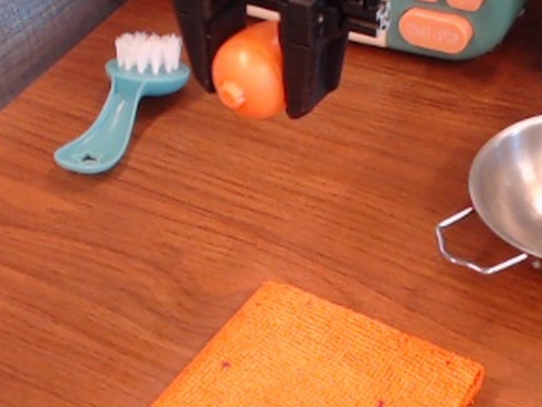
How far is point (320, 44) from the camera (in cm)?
40.8
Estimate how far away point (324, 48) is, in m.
0.408
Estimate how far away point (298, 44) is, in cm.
41.3
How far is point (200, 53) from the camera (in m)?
0.442
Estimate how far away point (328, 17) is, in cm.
40.1
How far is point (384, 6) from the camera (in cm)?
40.1
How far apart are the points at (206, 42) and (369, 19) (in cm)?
7.1
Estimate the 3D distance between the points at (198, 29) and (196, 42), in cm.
0.7
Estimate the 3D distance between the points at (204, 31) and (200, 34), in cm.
0.3
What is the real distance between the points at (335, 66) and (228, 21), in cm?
4.7
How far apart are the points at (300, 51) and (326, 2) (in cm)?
2.4
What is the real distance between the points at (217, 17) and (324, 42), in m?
0.054
